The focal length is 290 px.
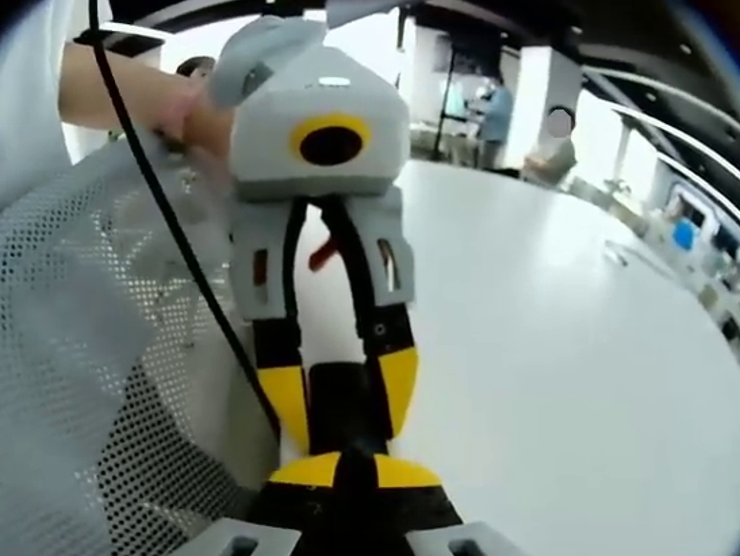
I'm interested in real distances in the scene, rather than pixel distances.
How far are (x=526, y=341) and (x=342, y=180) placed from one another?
192mm

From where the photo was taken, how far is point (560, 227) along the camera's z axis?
1.582 feet

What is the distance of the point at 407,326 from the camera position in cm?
13.7

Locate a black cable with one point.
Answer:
(171,222)

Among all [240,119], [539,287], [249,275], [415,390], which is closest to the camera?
[240,119]

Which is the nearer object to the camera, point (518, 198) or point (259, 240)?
point (259, 240)

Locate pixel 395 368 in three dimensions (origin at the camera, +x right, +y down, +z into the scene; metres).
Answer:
(0.013, 0.044, 0.133)

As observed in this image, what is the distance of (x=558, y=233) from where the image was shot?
0.449 meters

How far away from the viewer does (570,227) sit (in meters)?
0.500

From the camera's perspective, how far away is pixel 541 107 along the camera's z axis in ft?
8.181

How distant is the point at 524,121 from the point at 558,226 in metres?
3.244

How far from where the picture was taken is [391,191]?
14.1 cm

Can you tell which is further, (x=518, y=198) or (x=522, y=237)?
(x=518, y=198)

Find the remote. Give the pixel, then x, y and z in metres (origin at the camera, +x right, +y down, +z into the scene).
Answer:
(345, 390), at (-0.012, 0.056, 0.135)

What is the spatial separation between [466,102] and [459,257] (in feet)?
6.024

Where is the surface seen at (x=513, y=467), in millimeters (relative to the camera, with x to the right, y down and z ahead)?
(85, 104, 122)

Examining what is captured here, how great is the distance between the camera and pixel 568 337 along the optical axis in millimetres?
218

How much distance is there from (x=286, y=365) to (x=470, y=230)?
1.061ft

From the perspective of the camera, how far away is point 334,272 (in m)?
0.253
